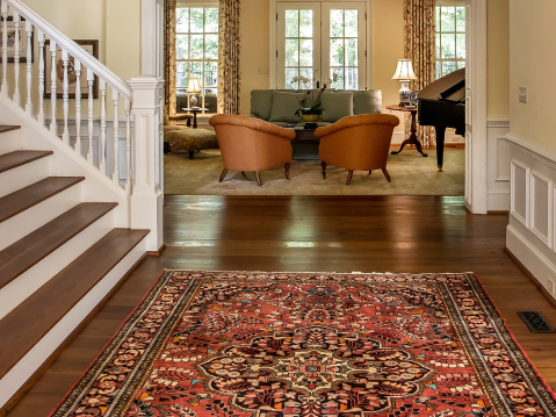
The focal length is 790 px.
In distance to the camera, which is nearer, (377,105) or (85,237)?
(85,237)

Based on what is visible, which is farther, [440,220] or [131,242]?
[440,220]

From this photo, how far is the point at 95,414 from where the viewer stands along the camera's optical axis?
293 cm

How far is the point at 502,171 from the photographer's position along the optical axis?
23.7ft

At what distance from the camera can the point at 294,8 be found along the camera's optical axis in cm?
1348

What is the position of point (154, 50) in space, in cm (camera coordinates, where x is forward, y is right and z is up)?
(720, -112, 143)

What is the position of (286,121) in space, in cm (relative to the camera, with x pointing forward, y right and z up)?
(1213, 12, 133)

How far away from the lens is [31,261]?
3.86m

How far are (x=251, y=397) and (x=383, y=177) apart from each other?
22.0 ft

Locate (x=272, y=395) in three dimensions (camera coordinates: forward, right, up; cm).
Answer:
(311, -2, -73)

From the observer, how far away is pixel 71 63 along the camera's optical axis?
7.65 m

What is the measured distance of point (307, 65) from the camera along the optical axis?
45.0 ft

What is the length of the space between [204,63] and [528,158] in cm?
956

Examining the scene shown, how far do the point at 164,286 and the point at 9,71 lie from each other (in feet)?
12.5

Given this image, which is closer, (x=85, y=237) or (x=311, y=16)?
(x=85, y=237)

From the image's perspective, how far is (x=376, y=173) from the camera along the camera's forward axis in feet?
32.4

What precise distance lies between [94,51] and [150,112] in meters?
2.16

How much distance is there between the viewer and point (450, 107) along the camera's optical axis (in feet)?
29.0

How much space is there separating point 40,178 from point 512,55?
329 centimetres

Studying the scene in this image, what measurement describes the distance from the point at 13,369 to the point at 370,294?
2169 mm

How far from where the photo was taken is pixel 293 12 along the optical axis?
13.5 metres

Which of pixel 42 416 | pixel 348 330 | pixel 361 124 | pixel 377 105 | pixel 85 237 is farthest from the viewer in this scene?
pixel 377 105

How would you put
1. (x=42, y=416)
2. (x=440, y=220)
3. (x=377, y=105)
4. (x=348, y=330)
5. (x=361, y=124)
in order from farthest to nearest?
(x=377, y=105)
(x=361, y=124)
(x=440, y=220)
(x=348, y=330)
(x=42, y=416)
